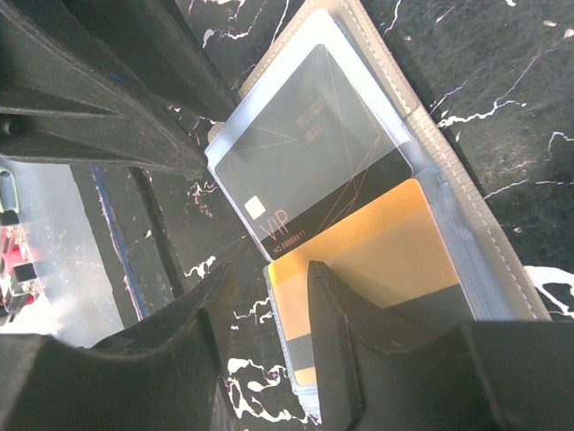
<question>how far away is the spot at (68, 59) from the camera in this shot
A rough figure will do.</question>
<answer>12 cm</answer>
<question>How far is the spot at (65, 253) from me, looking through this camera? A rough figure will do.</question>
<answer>49 cm</answer>
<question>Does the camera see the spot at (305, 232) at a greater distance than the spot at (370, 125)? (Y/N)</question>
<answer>Y</answer>
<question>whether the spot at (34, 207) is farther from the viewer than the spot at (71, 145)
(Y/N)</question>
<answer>Y</answer>
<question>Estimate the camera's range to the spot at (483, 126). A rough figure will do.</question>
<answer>12 cm</answer>
